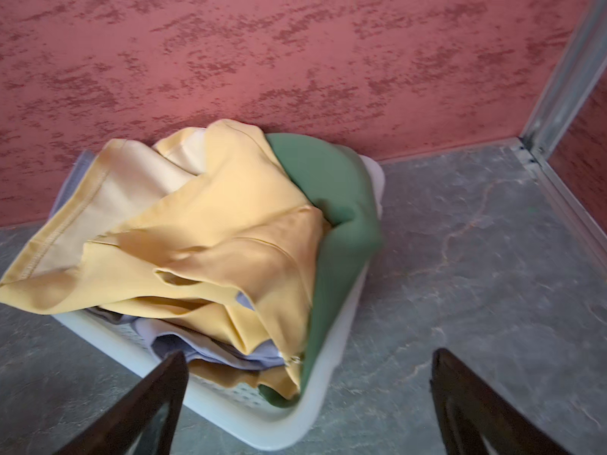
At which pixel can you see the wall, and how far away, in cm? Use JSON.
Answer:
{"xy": [300, 59], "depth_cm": 32.2}

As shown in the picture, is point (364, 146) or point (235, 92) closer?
point (235, 92)

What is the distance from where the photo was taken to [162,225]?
0.344 meters

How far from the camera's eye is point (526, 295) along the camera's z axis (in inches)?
10.78

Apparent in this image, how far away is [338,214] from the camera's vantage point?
0.220 meters

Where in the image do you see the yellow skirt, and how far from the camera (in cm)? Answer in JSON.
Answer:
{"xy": [221, 220], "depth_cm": 31.8}

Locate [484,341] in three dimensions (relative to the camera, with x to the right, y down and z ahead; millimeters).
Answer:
(183, 108, 261)

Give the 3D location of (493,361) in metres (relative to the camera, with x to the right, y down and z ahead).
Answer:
(0.184, 0.122, 0.250)

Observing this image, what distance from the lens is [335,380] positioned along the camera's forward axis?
0.272 m

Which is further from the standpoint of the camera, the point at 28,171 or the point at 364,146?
the point at 28,171

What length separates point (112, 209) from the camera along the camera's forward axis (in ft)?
1.071

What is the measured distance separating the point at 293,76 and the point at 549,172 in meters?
0.420

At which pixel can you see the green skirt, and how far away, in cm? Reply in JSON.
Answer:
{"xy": [324, 177], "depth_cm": 26.0}

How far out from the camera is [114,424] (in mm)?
64

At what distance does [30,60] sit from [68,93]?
45mm

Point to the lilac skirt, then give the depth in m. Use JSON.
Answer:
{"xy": [221, 351], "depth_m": 0.225}

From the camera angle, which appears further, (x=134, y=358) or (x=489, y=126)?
(x=489, y=126)

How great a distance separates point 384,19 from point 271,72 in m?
0.147

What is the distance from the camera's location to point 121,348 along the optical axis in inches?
8.93

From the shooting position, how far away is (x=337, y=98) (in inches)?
14.26

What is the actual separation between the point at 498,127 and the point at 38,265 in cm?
64.5
